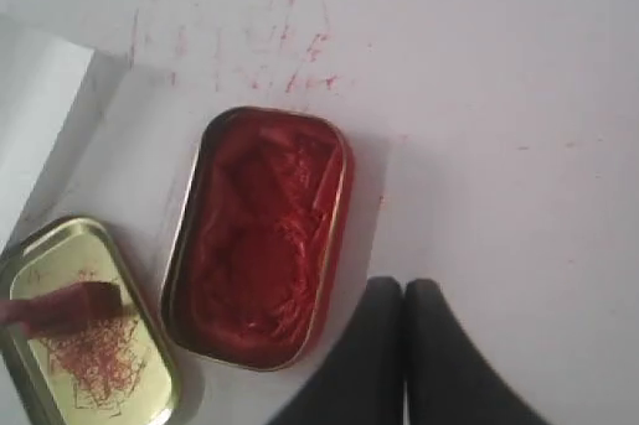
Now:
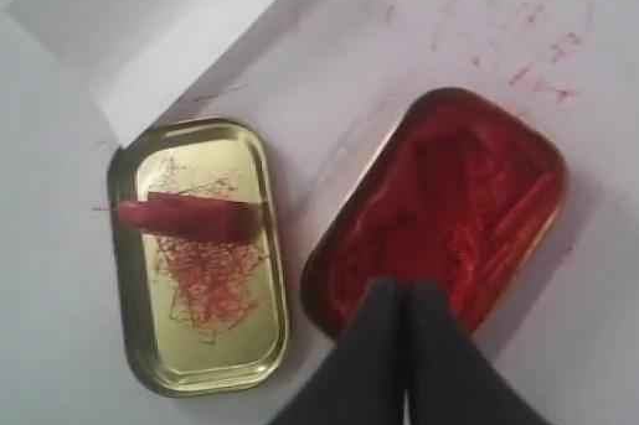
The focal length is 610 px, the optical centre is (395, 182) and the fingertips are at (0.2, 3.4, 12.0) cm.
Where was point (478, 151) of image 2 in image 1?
[278, 152]
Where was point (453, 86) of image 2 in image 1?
[231, 107]
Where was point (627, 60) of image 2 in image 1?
[367, 35]
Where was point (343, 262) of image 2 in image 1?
[201, 291]
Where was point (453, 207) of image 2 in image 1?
[275, 205]
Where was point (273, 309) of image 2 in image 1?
[159, 359]
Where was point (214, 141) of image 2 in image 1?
[65, 241]
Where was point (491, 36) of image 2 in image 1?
[259, 61]
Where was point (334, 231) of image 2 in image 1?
[181, 268]
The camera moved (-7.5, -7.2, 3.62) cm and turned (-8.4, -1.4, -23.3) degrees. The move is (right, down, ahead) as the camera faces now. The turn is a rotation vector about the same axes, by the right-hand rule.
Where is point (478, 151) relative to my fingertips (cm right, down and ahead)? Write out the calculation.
Same point in image 1: (278, 152)
Lens distortion: small
Corrected for the turn = (278, 152) rotated by (8.4, 1.4, 23.3) degrees = (330, 22)
Shift in x = 330 − 478 = -148 px
Pixels from centre = 330 − 395 = -65 px
Depth = (focal length × move right − pixels from centre × move ahead) ÷ shift = (610 × (-7.5) − (-65) × 3.62) ÷ (-148) = (-4575 − (-235.3)) ÷ (-148) = -4339.7 ÷ (-148) = 29.3 cm
Right of the camera = (x − centre x) × depth ÷ focal length = (478 − 395) × 29.3 ÷ 610 = 4.0 cm
Down from the camera = (y − centre y) × depth ÷ focal length = (151 − 182) × 29.3 ÷ 610 = -1.5 cm
Offset = (right, down, depth) − fingertips = (4.0, -1.5, 29.3) − (0.2, 3.4, 12.0) = (3.8, -4.9, 17.3) cm
Would closing now pinch that exact spot? no
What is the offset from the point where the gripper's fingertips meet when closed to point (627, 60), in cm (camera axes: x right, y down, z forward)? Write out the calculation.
Same point in image 1: (367, 35)
Lens distortion: small
Corrected for the turn = (367, 35) rotated by (8.4, 1.4, 23.3) degrees = (462, -57)
Shift in x = 462 − 627 = -165 px
Pixels from centre = 462 − 395 = 67 px
Depth = (focal length × move right − pixels from centre × move ahead) ÷ shift = (610 × (-7.5) − 67 × 3.62) ÷ (-165) = (-4575 − 242.54) ÷ (-165) = -4817.54 ÷ (-165) = 29.2 cm
Right of the camera = (x − centre x) × depth ÷ focal length = (627 − 395) × 29.2 ÷ 610 = 11.1 cm
Down from the camera = (y − centre y) × depth ÷ focal length = (60 − 182) × 29.2 ÷ 610 = -5.8 cm
Offset = (right, down, depth) − fingertips = (11.1, -5.8, 29.2) − (0.2, 3.4, 12.0) = (10.9, -9.2, 17.2) cm
Would closing now pinch that exact spot? no
